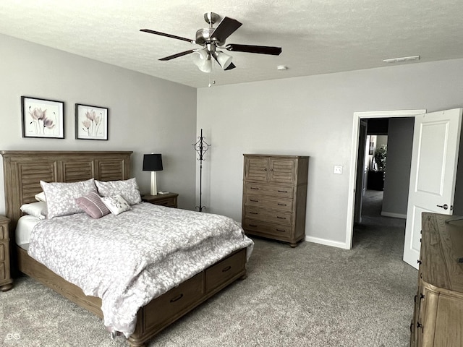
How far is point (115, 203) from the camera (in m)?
3.434
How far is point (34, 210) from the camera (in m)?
3.257
